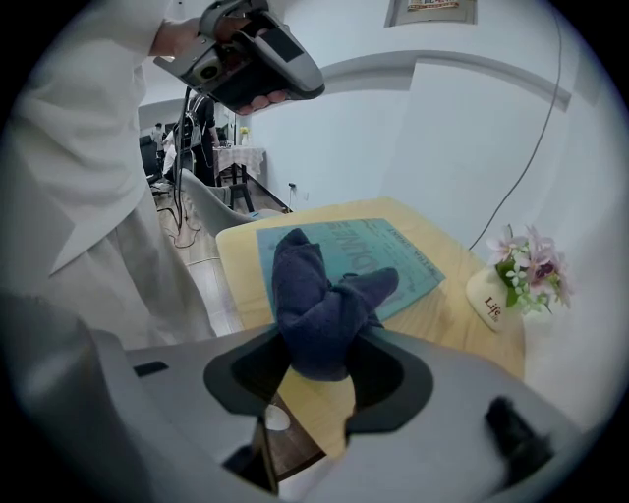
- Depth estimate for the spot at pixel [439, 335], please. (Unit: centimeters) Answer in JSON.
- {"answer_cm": 15.8}
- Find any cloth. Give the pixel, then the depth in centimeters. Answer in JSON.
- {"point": [319, 305], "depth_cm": 9.0}
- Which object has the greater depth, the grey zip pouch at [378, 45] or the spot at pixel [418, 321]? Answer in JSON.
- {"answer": null}
